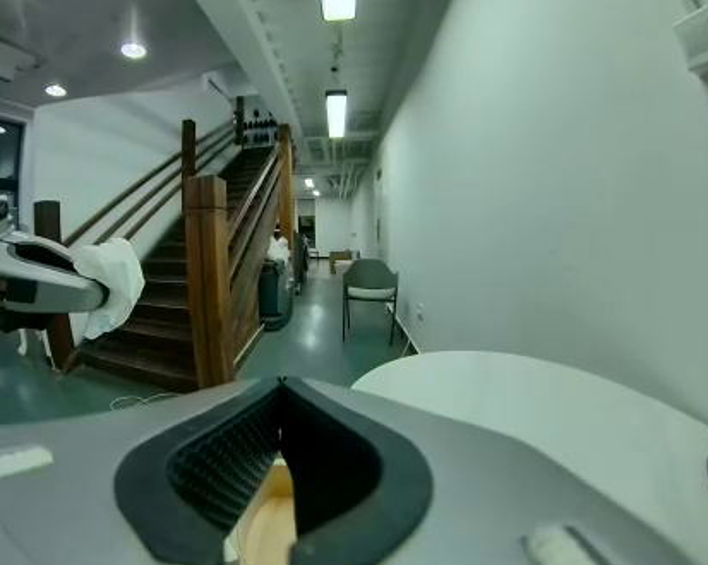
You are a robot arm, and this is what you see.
Has the chair at pixel (371, 285) got more than 90 cm of space between it and the camera?
a. Yes
b. No

a

What's the depth to pixel (494, 163)?
a. 163 cm
b. 94 cm

b

Tell me the distance from the viewpoint to pixel (247, 295).
a. 47 cm
b. 183 cm
c. 93 cm
d. 24 cm

b

